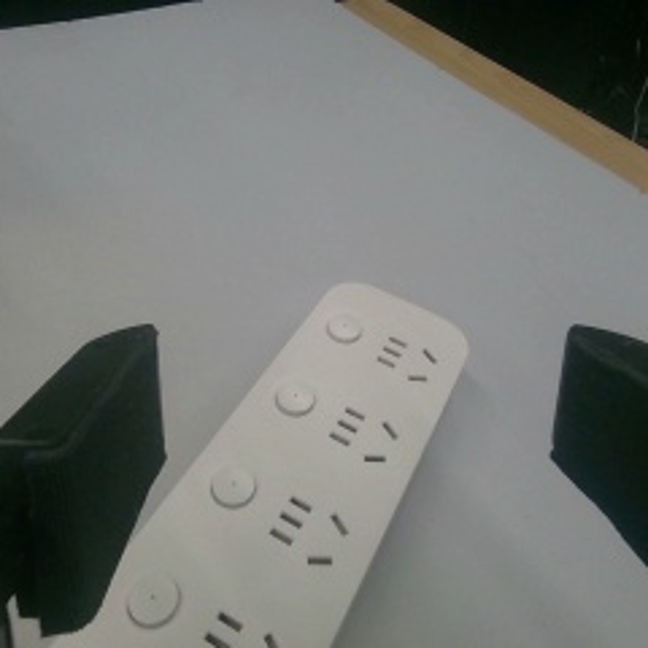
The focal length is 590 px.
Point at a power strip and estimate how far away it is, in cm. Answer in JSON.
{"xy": [290, 473], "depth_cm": 20.4}
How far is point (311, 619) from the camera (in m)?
0.173
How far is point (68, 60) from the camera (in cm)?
45.7
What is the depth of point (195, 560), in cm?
18.1
